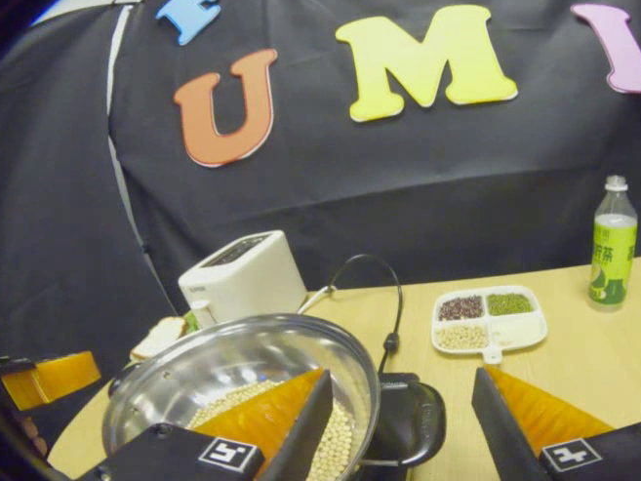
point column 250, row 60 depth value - 0.61 metres.
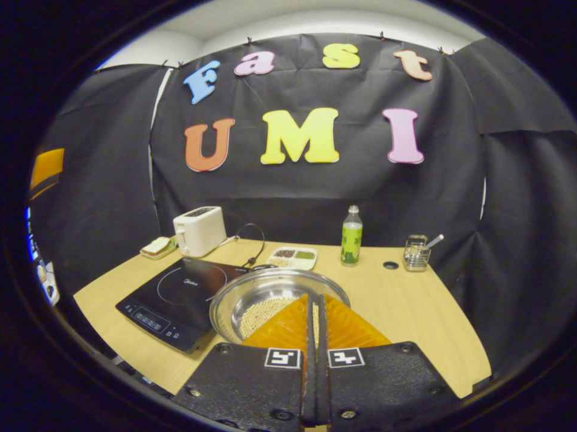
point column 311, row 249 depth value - 0.68 metres.
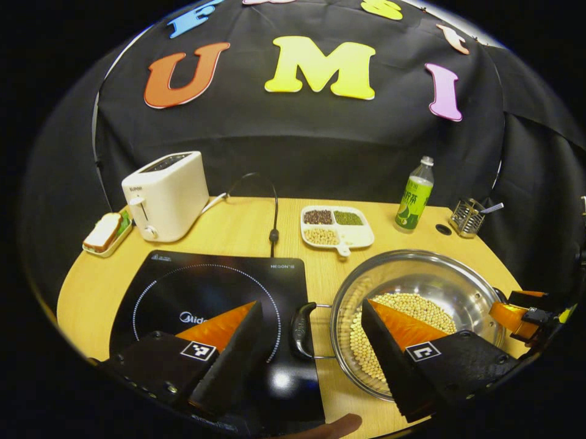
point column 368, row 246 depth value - 0.36 metres.
